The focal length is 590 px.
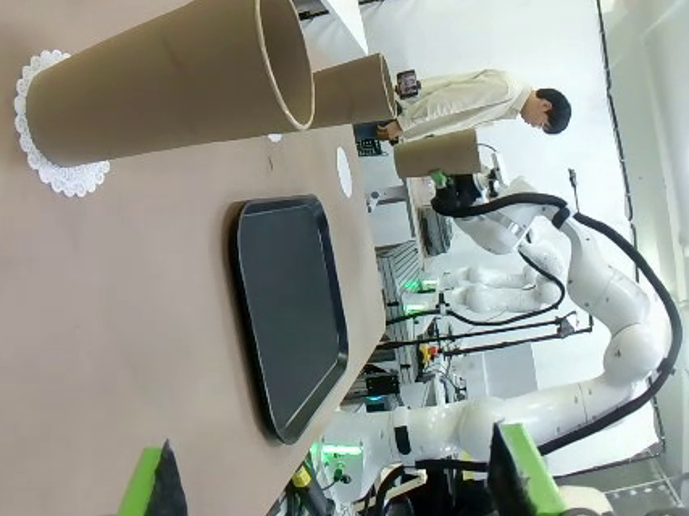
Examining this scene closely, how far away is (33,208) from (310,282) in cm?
50.8

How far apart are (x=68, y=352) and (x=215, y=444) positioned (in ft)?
0.634

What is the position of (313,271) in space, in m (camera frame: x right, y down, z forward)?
(-0.043, 0.019, 0.817)

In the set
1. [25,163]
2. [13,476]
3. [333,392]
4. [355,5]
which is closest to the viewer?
[13,476]

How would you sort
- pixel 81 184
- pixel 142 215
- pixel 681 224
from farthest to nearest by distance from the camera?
pixel 681 224 → pixel 142 215 → pixel 81 184

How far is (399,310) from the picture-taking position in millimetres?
2591

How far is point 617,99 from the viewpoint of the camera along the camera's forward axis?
12.587 ft

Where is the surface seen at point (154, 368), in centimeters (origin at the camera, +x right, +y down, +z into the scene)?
(-13.8, 8.1, 40.5)

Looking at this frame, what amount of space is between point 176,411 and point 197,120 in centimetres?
24.0

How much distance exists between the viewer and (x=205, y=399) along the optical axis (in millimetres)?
471

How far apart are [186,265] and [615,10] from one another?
456.6 centimetres

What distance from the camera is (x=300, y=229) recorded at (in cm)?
78.8

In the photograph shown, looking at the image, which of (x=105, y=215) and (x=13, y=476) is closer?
(x=13, y=476)

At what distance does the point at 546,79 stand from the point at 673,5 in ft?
3.230

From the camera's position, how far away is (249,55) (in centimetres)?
25.6

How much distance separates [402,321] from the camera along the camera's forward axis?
2579mm

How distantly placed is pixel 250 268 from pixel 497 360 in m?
2.320

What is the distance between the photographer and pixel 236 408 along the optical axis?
52.4 centimetres

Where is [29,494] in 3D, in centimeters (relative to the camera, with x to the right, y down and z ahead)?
(-16.6, 12.6, 26.2)

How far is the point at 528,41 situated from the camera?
341.0 cm

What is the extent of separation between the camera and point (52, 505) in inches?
10.86

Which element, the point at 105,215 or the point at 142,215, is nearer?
the point at 105,215
